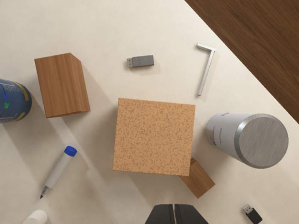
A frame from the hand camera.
the can located at (x=248, y=137) depth from viewpoint = 25.5 cm
the box located at (x=153, y=136) depth from viewpoint = 30.4 cm
the block located at (x=197, y=179) depth from viewpoint = 34.9 cm
the cap located at (x=36, y=218) depth from viewpoint = 34.2 cm
the plug located at (x=141, y=61) depth from viewpoint = 36.1 cm
